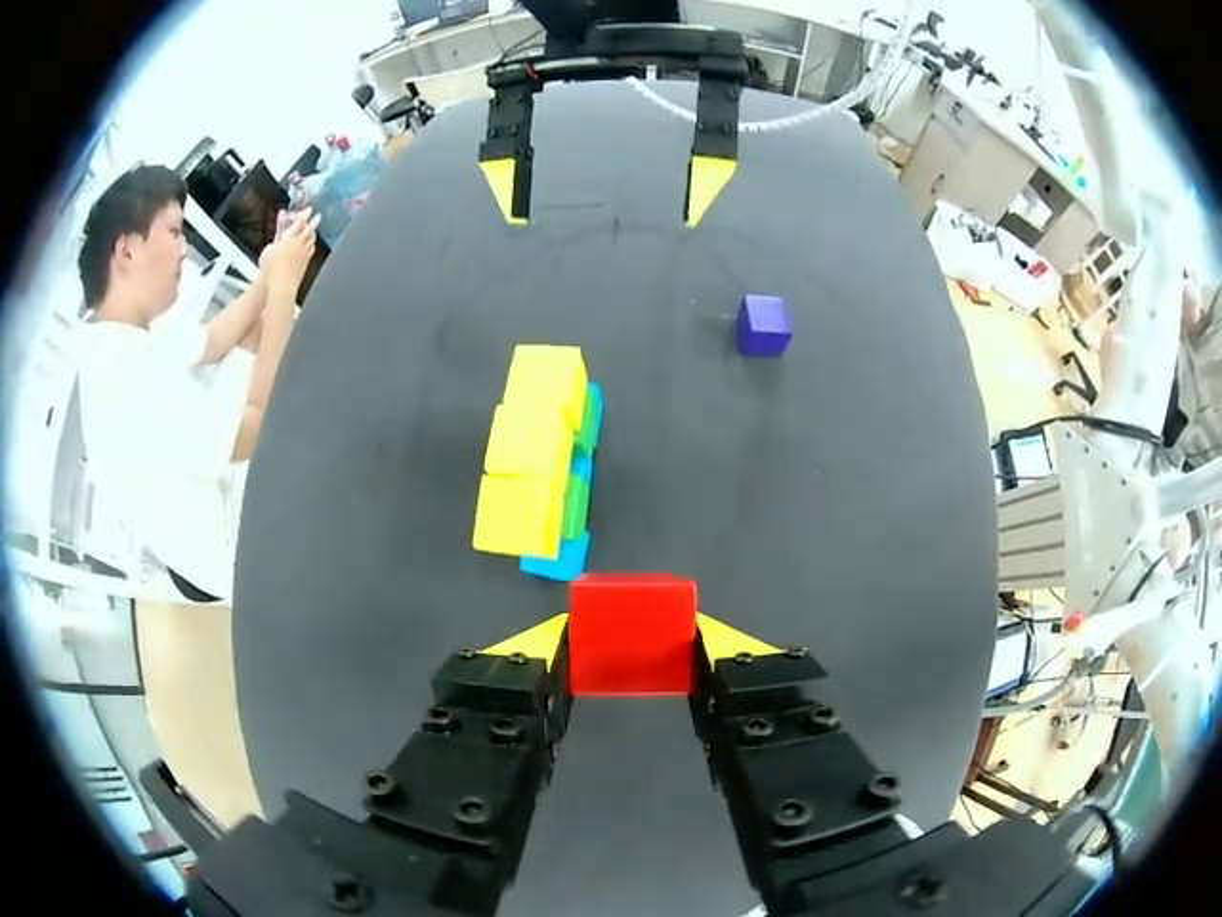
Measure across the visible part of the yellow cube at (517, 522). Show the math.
Physical span ~ 3.1 cm
Edge pixels: (515, 555), (521, 479)
Span in the image = sqrt((521 - 515)**2 + (555 - 479)**2) = 76 px
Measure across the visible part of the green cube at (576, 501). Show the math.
Physical span ~ 2.9 cm
Edge pixels: (572, 536), (579, 476)
Span in the image = sqrt((579 - 572)**2 + (536 - 476)**2) = 60 px
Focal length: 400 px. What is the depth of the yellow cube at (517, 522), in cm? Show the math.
Depth = focal length * physical span / span in the image = 400 * 3.1 / 76 = 16.3 cm
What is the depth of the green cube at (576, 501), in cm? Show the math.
Depth = focal length * physical span / span in the image = 400 * 2.9 / 60 = 19.3 cm
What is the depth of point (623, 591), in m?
0.10
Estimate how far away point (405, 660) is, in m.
0.22
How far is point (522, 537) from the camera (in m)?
0.15
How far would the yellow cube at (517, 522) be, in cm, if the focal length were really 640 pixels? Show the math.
Depth = focal length * physical span / span in the image = 640 * 3.1 / 76 = 26.1 cm
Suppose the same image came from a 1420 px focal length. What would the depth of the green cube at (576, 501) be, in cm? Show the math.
Depth = focal length * physical span / span in the image = 1420 * 2.9 / 60 = 68.6 cm
